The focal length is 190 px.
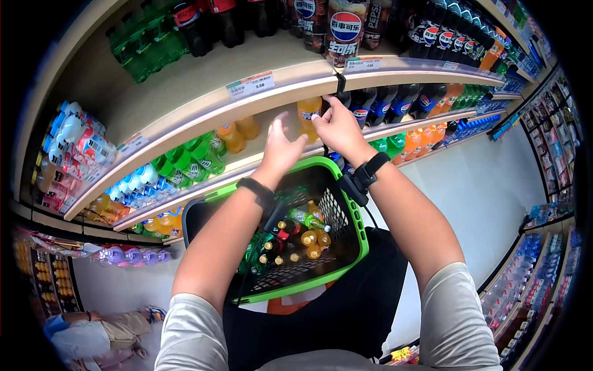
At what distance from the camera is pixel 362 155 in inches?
11.58

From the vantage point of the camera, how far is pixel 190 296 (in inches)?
7.89

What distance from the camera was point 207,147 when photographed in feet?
1.546

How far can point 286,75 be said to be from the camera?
30.8cm

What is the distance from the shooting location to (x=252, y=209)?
0.305 meters

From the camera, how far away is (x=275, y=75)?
1.009ft

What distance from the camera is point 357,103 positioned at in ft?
1.549

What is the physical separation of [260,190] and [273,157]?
0.073 metres

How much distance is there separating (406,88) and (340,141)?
1.153 ft

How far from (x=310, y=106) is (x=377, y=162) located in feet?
0.794

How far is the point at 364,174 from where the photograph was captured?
11.59 inches

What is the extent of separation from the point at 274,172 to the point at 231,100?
155 millimetres

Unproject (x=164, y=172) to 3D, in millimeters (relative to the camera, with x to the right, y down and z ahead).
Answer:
(-384, -49, 452)

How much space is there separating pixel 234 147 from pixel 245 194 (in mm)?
309

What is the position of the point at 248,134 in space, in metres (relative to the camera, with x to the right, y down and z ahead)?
(-0.159, -0.175, 0.585)

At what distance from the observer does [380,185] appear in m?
0.280

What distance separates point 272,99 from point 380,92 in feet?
1.142

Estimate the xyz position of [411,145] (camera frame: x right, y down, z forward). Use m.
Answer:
(0.552, -0.210, 0.782)
